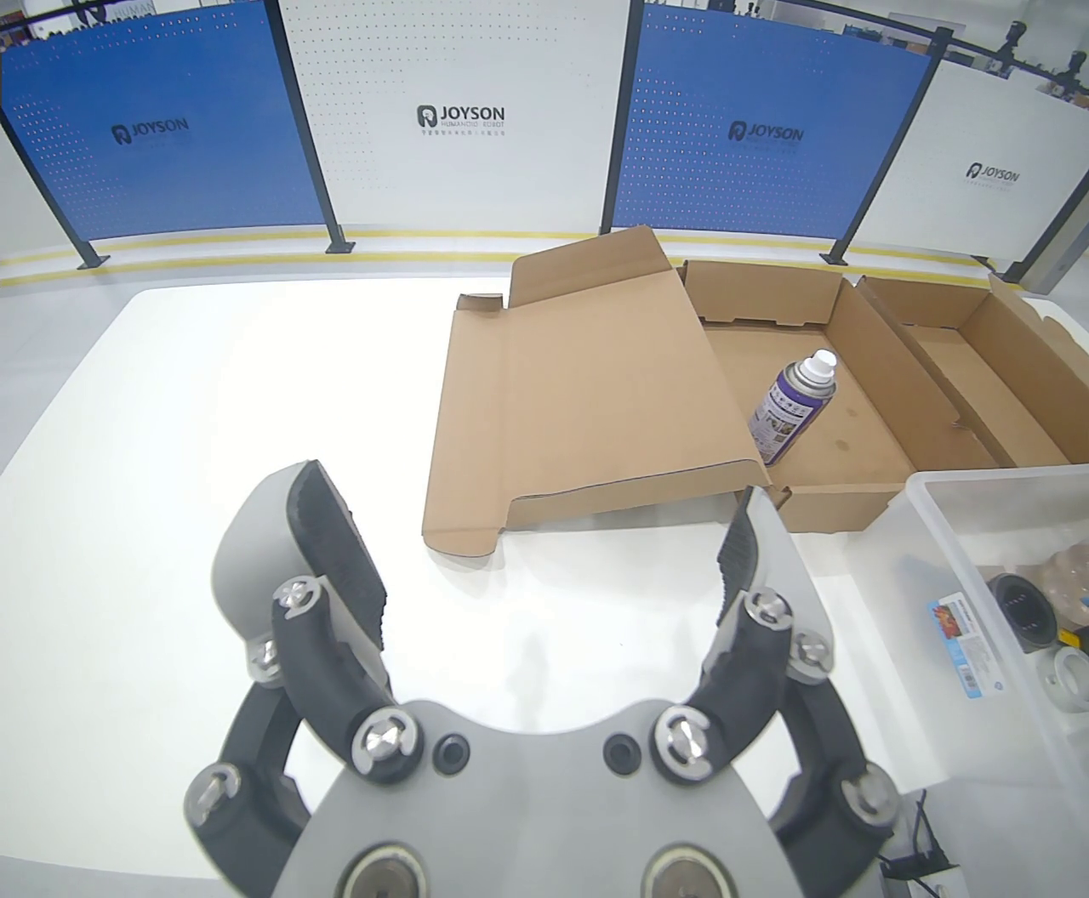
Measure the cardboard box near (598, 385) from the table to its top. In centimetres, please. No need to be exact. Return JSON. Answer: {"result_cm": 8}
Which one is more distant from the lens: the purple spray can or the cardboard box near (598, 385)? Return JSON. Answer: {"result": "cardboard box"}
